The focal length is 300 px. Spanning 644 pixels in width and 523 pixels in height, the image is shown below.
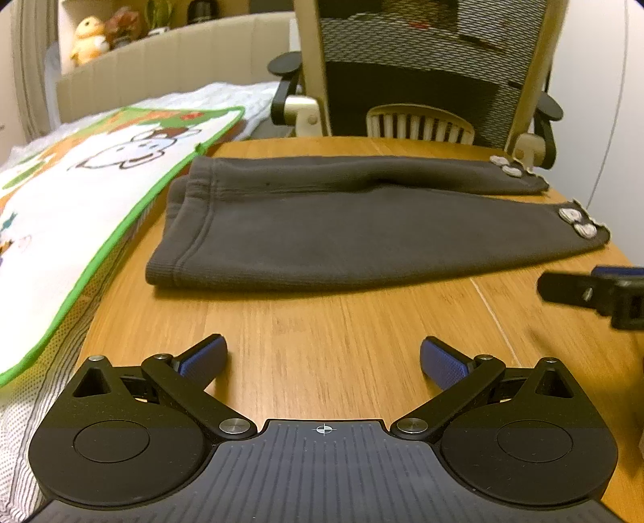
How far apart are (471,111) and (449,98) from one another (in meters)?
0.05

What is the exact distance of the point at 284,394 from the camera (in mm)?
133

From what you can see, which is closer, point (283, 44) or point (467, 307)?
point (467, 307)

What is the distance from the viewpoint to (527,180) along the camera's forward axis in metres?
0.32

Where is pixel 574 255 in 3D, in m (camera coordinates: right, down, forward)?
(0.247, -0.010, 0.219)

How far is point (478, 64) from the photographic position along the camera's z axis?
1.206ft

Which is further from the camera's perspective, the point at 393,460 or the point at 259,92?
the point at 259,92

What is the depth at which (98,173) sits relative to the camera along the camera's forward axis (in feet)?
0.97

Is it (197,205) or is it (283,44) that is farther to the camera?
(283,44)

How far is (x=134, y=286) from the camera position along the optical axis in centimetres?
18.1

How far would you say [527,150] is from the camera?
424mm

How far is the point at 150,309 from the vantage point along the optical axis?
16.8 cm

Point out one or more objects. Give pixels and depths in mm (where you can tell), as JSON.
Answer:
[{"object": "wooden table", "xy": [342, 342], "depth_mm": 156}, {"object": "mesh office chair", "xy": [423, 81]}]

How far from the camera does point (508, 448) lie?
0.04m

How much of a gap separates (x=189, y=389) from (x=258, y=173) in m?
0.22

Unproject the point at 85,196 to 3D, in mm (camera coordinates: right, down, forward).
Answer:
(-267, -78, 252)

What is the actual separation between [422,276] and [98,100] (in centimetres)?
171.3

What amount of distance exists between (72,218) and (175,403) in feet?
0.90
